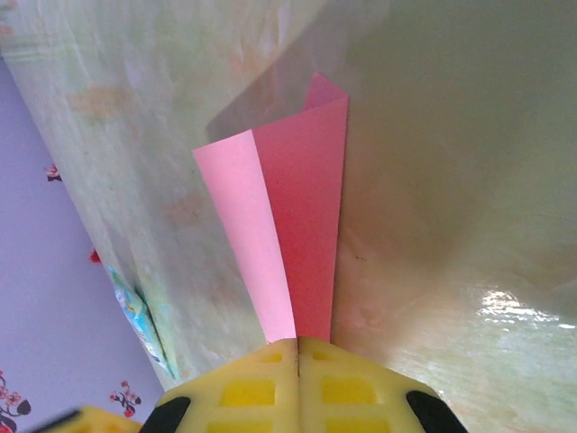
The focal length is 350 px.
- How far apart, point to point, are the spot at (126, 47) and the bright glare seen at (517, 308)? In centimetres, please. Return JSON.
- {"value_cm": 21.8}
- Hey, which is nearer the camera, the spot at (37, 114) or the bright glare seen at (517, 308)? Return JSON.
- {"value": "bright glare seen at (517, 308)"}
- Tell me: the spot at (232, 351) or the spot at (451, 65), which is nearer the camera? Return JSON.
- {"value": "spot at (451, 65)"}
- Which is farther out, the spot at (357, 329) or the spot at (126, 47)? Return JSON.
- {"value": "spot at (126, 47)"}
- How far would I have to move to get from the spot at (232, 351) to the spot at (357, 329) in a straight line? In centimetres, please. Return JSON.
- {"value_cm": 15.2}
